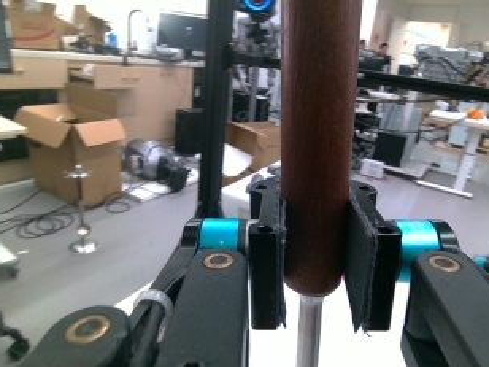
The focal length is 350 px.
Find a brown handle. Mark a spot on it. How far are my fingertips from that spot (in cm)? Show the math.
Where the fingertips would meet: at (305, 213), depth ≈ 11.4 cm
Brown handle: at (321, 21), depth ≈ 7.7 cm
Ahead = object depth − fingertip depth = 7.7 − 11.4 = -3.7 cm
Right of the fingertips ≈ 0.1 cm
Down from the fingertips ≈ -4.5 cm
Distance = √(ahead² + right² + down²) = √((-3.7)² + 0.1² + (-4.5)²) = 5.8 cm
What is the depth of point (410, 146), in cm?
352.0
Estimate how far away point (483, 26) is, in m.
4.090
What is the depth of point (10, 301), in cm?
130.8
